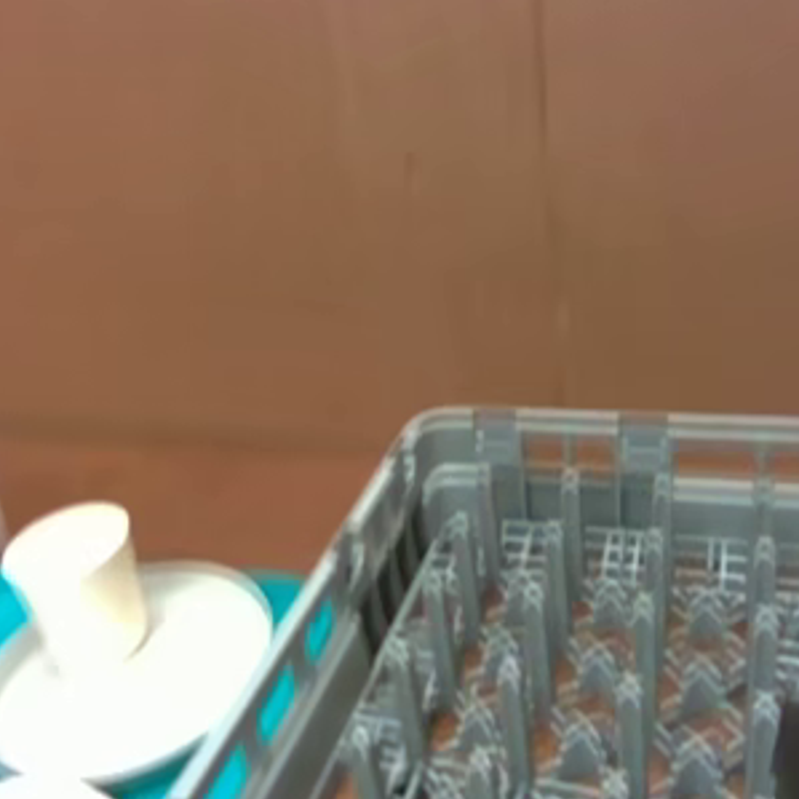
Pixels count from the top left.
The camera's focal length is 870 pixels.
[request] Does the white cup at (68,565) measure less than 0.1m from side to side?
[reply] yes
[request] Looking at this picture, how long is the white cup at (68,565)?
[reply] I'd say 0.106m.
